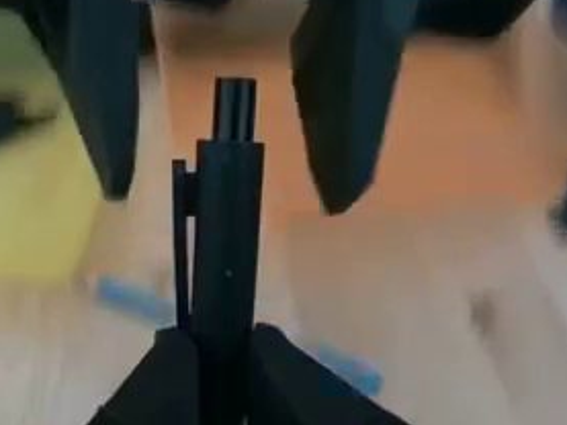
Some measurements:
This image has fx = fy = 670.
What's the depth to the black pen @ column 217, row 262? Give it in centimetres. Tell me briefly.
Looks like 9.8 centimeters.
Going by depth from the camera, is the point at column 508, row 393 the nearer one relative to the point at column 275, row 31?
Yes.
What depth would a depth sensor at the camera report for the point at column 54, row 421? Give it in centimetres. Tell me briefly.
Estimated at 30.6 centimeters.
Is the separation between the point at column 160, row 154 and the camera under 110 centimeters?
Yes.
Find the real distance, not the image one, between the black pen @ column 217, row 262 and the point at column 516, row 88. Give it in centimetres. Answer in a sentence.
I'd say 44.1 centimeters.
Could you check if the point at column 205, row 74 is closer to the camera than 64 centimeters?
Yes.
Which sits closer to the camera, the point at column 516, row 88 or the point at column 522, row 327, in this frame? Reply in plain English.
The point at column 522, row 327, by the look of it.
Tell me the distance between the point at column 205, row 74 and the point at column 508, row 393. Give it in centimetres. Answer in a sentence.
It comes to 30.2 centimeters.
